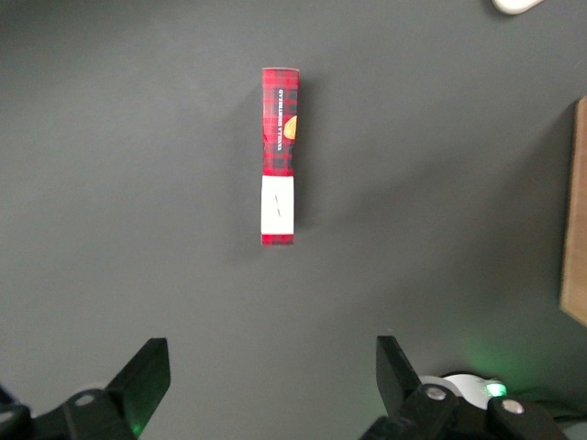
> Compare the cookie box at (278,155) with the spot at (169,302): which one is closer to the camera?
the cookie box at (278,155)
> Compare the spot at (266,241) with the spot at (315,421): which one is closer to the camera?
the spot at (266,241)
> Compare the spot at (78,228) with the spot at (380,371): which one is closer to the camera?
the spot at (380,371)
> Compare the spot at (216,345) with the spot at (243,137): which one is closer to the camera?
the spot at (243,137)
